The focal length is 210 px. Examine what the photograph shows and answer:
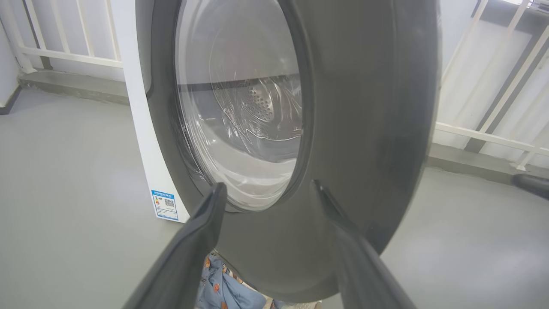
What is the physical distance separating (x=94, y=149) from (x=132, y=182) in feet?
0.978

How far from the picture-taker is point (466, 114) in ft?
3.595

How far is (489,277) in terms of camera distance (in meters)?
0.586

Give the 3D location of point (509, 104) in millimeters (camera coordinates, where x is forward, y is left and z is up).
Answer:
(1015, -1189, 222)

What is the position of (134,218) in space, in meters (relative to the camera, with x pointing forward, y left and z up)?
(0.612, 0.405, -0.204)

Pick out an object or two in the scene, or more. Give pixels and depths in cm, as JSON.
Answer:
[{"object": "blue label sticker", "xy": [165, 205], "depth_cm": 57.4}, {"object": "white railing", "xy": [493, 137], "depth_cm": 110.3}]

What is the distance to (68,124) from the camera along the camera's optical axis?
3.173ft

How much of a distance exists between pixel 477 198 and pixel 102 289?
137.1 cm

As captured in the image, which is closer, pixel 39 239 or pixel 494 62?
pixel 39 239

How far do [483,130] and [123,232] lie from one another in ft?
5.458

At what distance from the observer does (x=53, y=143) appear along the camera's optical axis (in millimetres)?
832

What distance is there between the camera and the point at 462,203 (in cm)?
87.4

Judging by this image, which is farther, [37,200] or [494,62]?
[494,62]

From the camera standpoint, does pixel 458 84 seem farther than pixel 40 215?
Yes

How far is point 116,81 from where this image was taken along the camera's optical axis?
1.292m

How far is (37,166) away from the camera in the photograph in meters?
0.711

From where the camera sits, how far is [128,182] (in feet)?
2.396

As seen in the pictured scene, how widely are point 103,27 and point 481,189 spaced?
2.043 meters
